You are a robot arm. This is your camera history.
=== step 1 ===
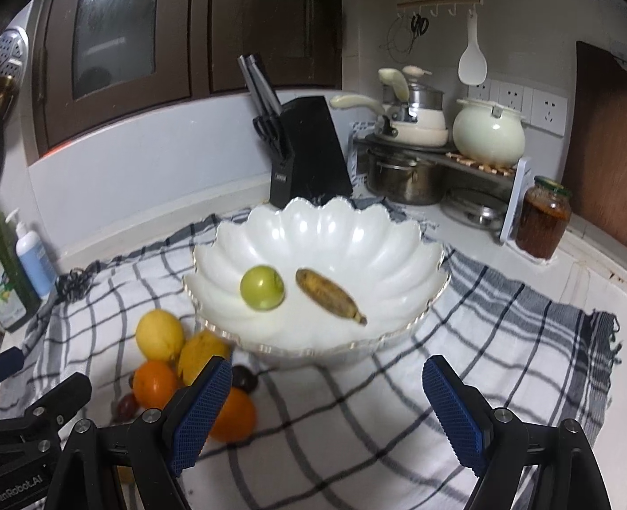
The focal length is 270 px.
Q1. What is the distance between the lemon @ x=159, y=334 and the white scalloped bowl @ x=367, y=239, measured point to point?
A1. about 29.3 centimetres

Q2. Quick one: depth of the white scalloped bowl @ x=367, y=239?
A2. about 38.6 centimetres

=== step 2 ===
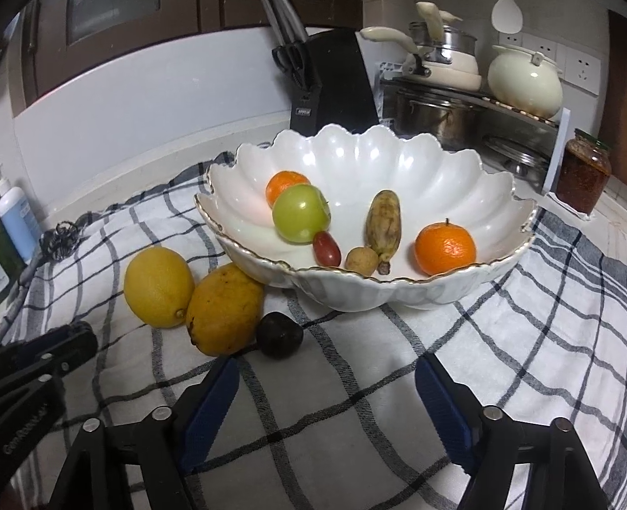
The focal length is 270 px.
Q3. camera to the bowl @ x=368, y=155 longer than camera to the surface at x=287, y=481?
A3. yes

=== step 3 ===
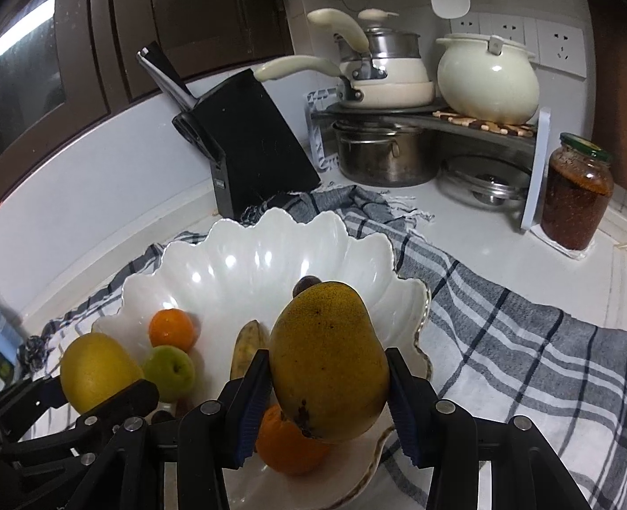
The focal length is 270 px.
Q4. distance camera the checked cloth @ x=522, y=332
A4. about 17.8 centimetres

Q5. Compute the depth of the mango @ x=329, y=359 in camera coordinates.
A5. about 9.2 centimetres

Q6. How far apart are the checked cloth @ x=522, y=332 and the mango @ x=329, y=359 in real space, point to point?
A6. about 19.5 centimetres

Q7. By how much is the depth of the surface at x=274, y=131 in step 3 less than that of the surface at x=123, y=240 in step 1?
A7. 7.2 centimetres

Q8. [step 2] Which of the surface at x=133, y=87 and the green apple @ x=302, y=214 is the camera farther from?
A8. the surface at x=133, y=87

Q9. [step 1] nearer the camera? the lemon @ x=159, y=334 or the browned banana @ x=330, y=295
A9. the lemon

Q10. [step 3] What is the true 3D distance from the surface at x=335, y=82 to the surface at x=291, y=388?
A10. about 55.3 centimetres

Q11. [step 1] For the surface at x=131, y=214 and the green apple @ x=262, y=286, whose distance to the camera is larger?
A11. the surface at x=131, y=214

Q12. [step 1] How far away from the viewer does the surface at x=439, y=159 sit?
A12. about 47.2 centimetres

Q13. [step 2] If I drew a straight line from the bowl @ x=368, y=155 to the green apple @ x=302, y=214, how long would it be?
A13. about 16.5 centimetres

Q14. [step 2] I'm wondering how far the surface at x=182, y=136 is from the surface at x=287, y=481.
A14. about 51.0 centimetres

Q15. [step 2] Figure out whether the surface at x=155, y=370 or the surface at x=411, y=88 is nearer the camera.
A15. the surface at x=155, y=370

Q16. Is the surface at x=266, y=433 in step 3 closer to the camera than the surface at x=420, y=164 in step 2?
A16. yes

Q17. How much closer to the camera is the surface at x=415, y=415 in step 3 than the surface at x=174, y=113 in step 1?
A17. 36.1 centimetres

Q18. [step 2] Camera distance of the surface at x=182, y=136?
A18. about 42.1 centimetres

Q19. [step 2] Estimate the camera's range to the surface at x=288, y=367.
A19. about 15.4 centimetres

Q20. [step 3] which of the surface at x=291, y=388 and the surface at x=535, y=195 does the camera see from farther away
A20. the surface at x=535, y=195

